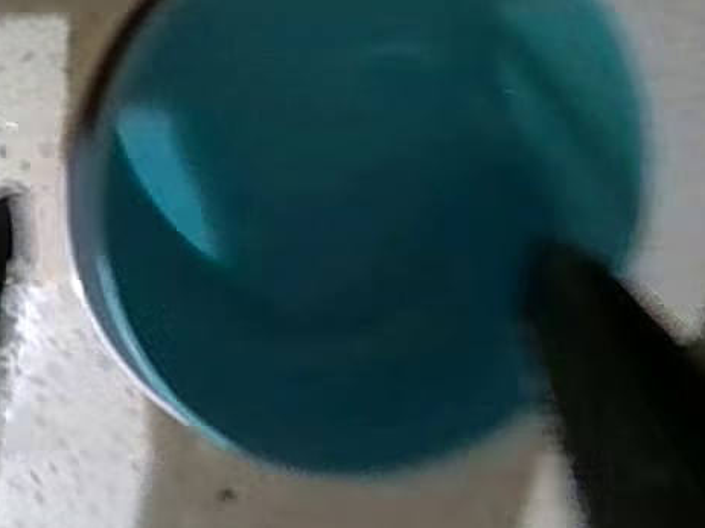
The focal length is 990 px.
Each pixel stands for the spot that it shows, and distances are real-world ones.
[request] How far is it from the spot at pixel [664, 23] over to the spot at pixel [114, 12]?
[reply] 6.0 inches
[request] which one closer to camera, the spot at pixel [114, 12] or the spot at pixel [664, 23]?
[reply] the spot at pixel [114, 12]
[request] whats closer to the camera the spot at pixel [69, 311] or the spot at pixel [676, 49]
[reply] the spot at pixel [69, 311]
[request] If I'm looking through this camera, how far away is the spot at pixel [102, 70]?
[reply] 9.4 inches
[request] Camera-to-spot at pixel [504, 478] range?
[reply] 12.4 inches
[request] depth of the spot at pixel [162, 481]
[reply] 10.9 inches
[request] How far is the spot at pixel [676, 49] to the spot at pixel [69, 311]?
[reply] 7.2 inches
